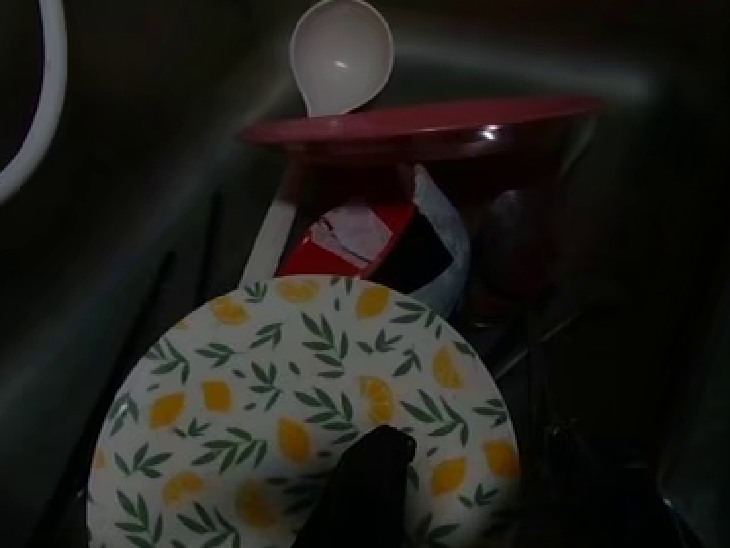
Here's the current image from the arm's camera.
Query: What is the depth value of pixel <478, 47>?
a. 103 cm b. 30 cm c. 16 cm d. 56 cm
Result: d
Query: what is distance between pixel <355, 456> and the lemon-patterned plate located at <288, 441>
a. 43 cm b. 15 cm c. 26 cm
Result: c
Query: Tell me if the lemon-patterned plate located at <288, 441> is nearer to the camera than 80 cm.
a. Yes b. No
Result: a
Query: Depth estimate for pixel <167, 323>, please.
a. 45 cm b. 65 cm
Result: a
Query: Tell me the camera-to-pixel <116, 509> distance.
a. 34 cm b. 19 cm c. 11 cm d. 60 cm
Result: a
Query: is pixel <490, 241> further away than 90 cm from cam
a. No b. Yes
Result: a
